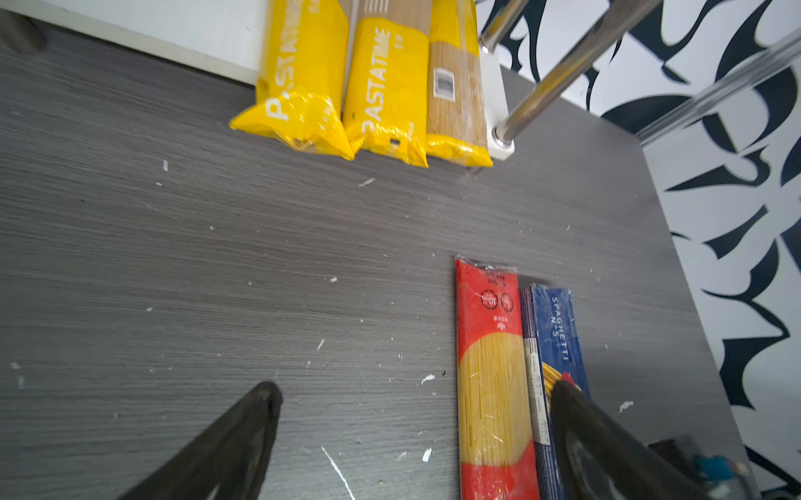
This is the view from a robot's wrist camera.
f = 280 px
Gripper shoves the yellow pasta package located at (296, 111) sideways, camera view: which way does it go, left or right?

left

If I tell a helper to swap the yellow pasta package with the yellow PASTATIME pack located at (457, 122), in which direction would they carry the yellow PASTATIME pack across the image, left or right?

left

